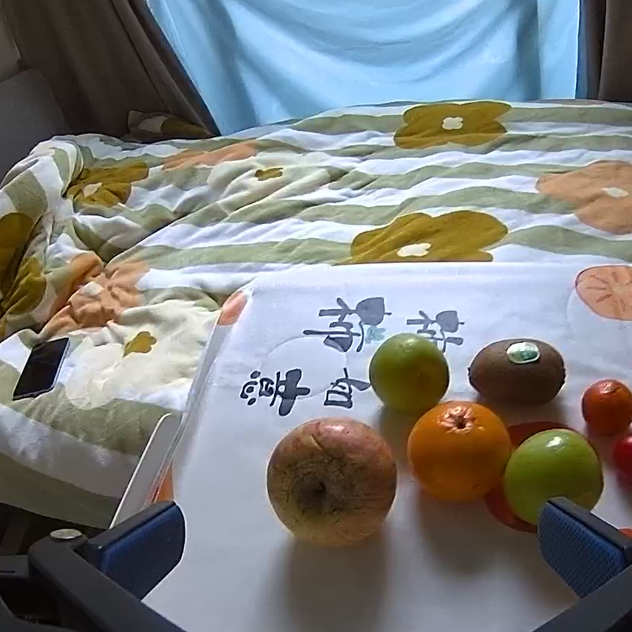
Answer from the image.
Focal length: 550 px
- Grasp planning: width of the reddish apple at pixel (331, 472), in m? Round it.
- 0.07 m
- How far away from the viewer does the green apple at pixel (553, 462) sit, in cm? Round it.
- 28 cm
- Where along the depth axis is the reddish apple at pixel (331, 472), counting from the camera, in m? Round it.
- 0.28 m
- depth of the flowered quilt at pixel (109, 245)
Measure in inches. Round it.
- 41 in
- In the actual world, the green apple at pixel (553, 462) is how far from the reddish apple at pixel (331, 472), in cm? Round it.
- 12 cm
